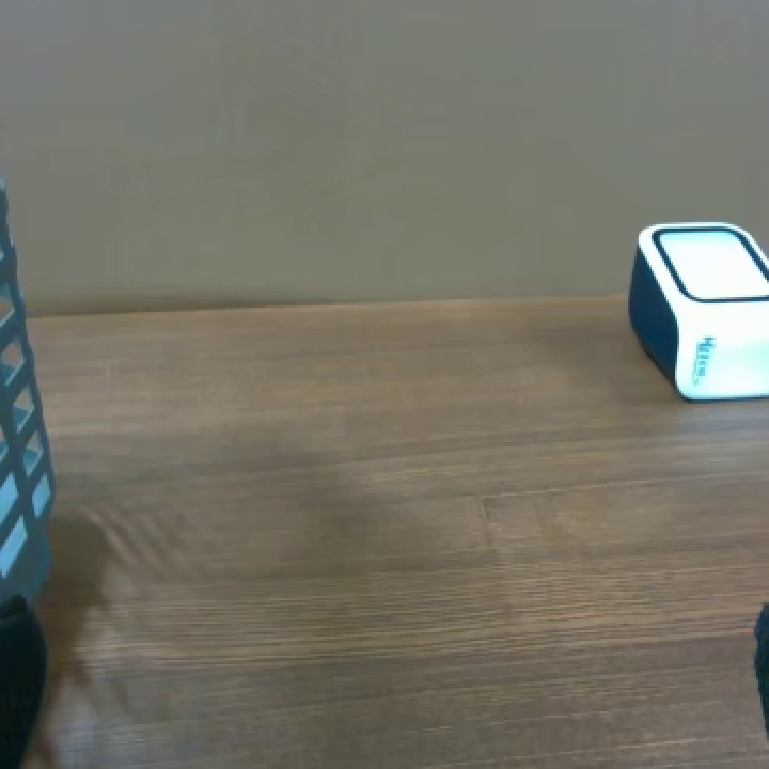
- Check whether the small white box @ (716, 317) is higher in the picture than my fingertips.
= yes
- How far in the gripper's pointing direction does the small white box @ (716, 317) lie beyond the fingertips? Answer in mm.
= 353
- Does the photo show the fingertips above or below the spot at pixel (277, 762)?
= above
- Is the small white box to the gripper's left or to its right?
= right
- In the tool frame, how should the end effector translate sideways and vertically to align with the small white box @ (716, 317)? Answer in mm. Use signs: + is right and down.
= 201, 85
